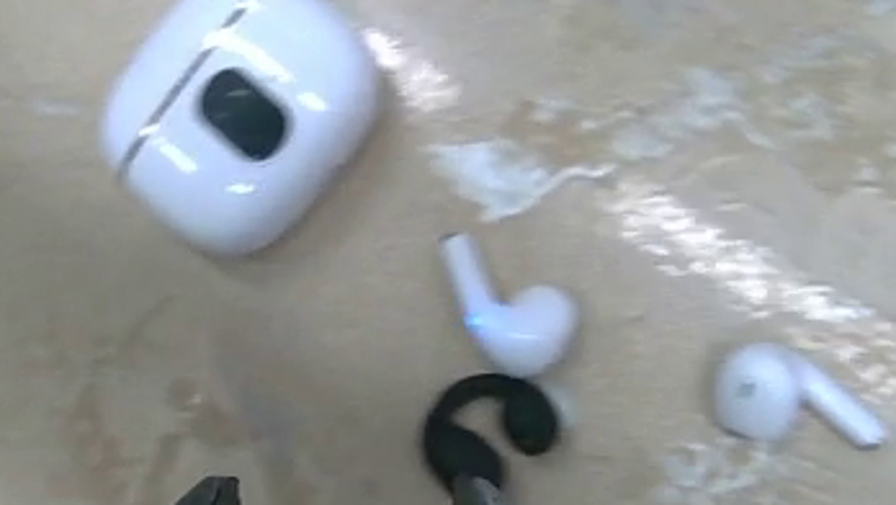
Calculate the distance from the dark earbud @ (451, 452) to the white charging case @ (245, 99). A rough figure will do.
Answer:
Approximately 0.08 metres.
